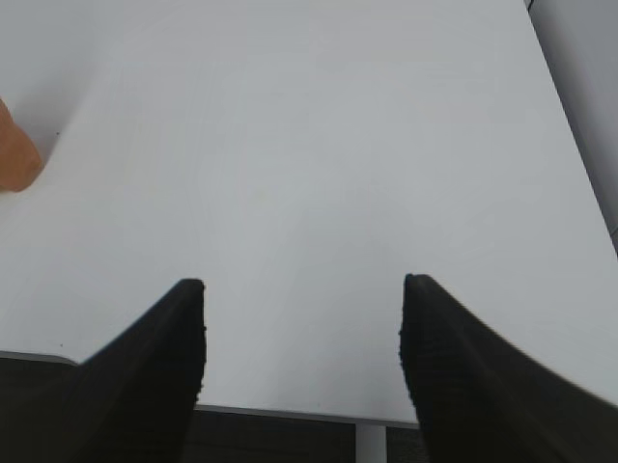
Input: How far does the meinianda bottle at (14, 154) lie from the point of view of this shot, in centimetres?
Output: 40.5cm.
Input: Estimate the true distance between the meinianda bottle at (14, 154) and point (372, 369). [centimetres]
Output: 34.3cm.
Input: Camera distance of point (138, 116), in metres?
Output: 0.484m.
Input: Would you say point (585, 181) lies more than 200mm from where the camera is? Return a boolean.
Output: True
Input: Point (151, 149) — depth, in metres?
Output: 0.460m.
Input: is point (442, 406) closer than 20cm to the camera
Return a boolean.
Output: True
